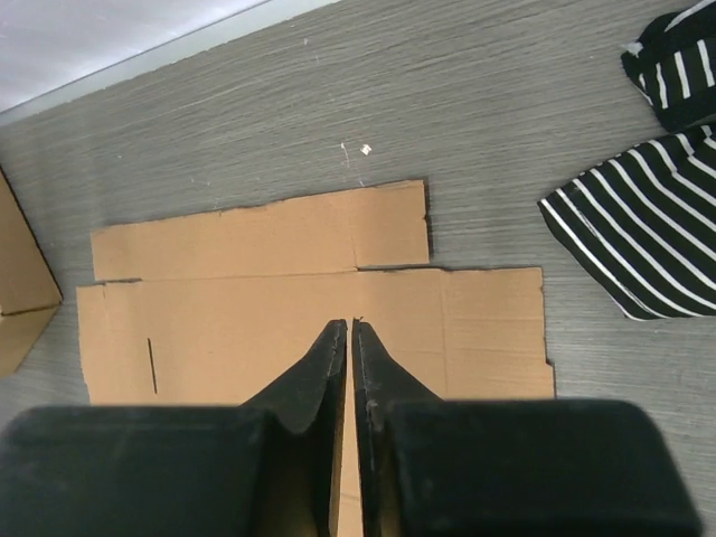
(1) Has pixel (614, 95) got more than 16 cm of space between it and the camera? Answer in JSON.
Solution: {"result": true}
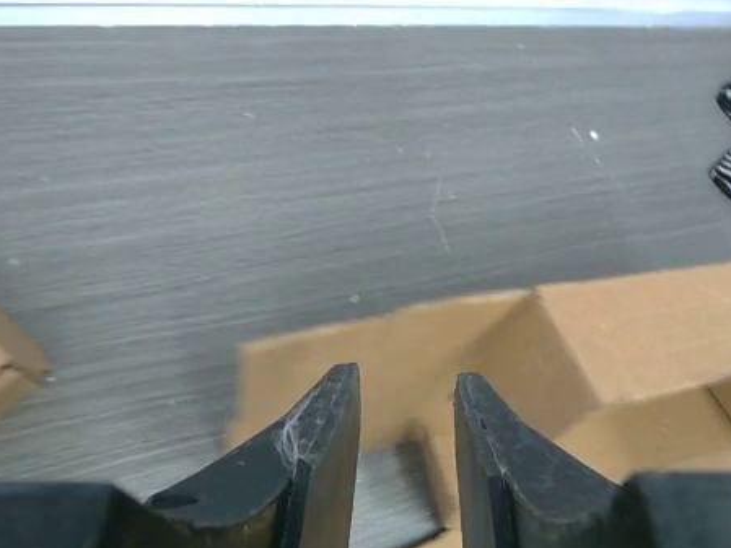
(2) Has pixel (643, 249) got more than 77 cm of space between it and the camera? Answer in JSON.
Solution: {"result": false}
